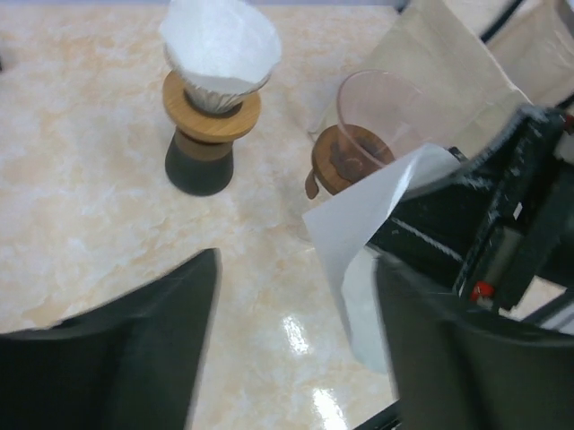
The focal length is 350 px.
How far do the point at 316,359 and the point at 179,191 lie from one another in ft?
0.894

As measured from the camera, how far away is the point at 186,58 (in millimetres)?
269

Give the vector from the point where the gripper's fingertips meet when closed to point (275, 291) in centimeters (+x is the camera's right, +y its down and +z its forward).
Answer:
(-2.1, 7.6, 29.0)

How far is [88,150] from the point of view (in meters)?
0.445

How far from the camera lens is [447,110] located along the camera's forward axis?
1.291ft

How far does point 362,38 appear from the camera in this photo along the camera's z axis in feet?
2.394

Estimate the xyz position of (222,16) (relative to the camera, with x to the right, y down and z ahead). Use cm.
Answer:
(-6.1, -17.7, 30.8)

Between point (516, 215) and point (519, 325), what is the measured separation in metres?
0.101

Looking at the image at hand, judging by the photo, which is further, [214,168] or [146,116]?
[146,116]

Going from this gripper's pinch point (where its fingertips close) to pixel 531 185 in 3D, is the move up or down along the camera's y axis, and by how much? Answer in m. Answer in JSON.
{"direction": "up", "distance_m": 0.032}

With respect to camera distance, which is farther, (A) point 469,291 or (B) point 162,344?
(A) point 469,291

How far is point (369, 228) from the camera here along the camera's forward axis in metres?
0.172

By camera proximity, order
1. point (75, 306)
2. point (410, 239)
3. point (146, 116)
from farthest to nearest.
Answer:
point (146, 116) → point (75, 306) → point (410, 239)

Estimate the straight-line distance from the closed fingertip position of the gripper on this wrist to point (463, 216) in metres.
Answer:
0.094

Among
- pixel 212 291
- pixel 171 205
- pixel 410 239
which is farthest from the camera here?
pixel 171 205

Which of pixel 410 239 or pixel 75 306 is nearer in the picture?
pixel 410 239

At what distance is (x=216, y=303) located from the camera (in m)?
0.412

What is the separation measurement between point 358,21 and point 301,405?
2.424ft

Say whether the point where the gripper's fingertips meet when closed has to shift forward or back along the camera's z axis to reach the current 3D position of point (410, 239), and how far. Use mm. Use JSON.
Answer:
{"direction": "forward", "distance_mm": 48}

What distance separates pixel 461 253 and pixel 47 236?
41.6cm

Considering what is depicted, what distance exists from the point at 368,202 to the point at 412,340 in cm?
8.9

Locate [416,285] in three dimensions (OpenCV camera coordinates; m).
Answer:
(0.037, 0.021, 0.103)

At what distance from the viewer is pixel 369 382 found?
42.4cm

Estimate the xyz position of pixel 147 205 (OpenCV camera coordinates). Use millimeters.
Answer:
(-180, -12, 437)

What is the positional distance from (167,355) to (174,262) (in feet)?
1.110

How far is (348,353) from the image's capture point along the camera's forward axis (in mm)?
433

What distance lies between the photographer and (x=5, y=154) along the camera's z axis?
16.23 inches
